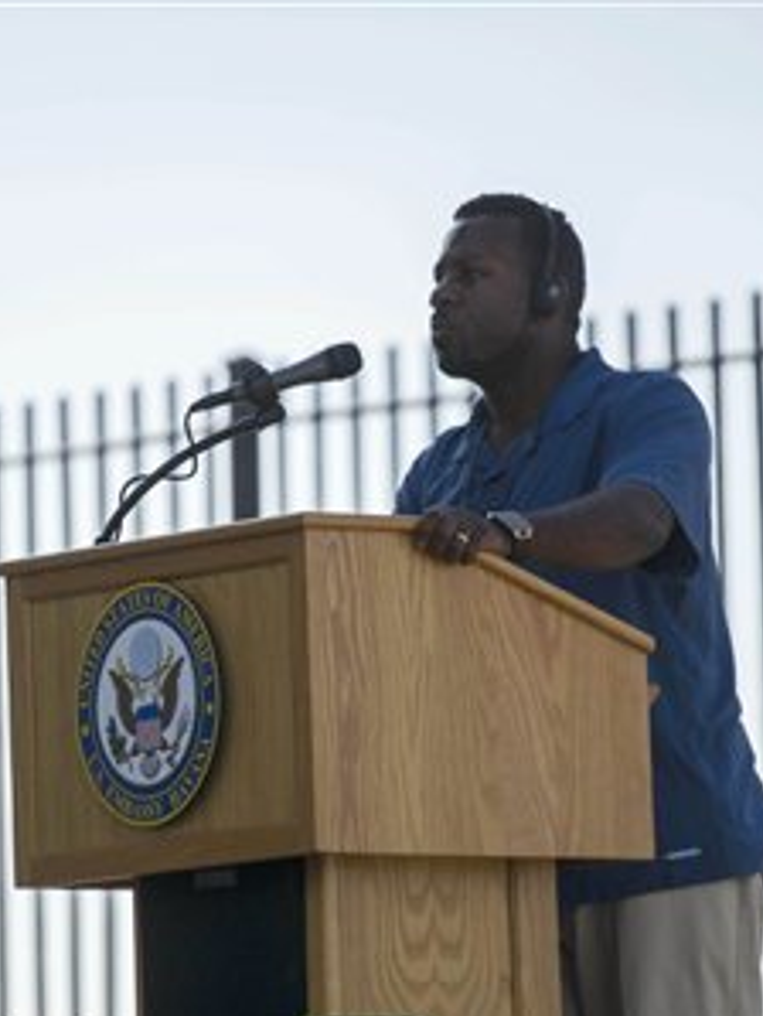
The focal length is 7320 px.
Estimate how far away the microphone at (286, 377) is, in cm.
974.3
